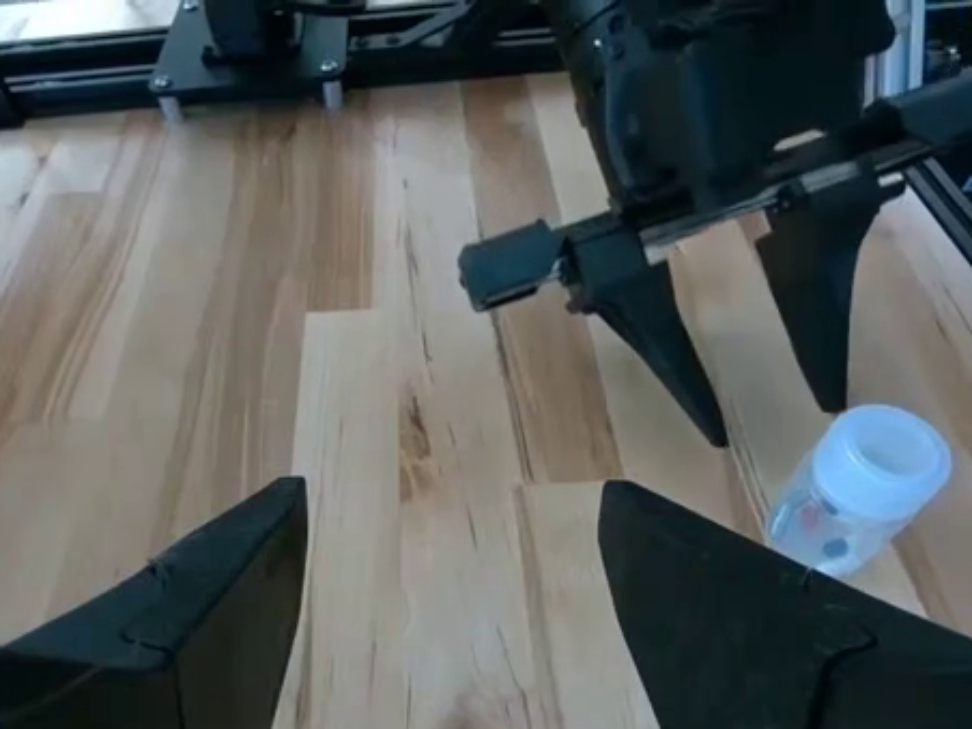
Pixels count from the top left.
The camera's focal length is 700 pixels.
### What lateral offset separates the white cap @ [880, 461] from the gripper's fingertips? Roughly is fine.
right: 13 centimetres

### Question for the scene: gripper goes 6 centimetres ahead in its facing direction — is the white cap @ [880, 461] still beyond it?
yes

